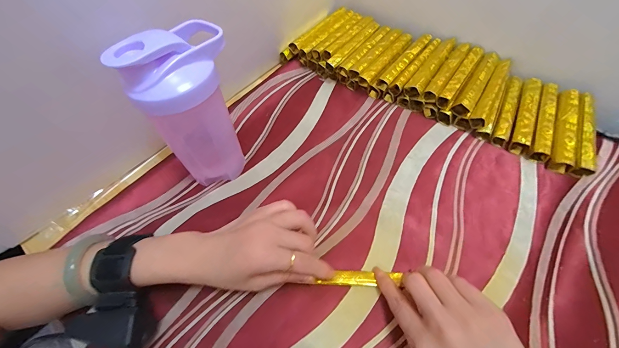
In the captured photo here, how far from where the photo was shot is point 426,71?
1.334ft

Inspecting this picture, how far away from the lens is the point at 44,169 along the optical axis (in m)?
0.315

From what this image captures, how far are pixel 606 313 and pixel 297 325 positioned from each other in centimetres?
28.2

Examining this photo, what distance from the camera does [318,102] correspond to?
0.449 metres

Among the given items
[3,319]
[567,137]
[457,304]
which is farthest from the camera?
[567,137]

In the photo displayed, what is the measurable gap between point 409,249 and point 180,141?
295mm

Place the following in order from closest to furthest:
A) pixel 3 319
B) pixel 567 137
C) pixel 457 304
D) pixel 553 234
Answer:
1. pixel 457 304
2. pixel 3 319
3. pixel 553 234
4. pixel 567 137

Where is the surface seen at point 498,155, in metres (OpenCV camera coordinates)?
(0.245, -0.024, 0.365)

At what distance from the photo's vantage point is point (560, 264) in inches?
11.61

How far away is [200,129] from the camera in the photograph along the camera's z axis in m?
0.331

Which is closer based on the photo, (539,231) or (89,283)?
(89,283)

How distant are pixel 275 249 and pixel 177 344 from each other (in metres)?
0.134

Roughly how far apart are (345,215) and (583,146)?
0.986 ft

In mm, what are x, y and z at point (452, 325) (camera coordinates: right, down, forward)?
(105, 111, 206)

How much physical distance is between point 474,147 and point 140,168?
460 millimetres

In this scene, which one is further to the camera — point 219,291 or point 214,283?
point 219,291

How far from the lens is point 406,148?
380mm

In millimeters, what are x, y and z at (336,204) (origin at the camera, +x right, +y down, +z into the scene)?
(32, 36, 339)

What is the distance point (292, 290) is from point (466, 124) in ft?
1.045

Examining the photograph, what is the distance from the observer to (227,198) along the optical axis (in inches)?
14.08

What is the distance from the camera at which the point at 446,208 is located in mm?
325

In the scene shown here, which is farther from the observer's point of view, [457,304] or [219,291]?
[219,291]

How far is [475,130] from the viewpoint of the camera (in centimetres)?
37.6
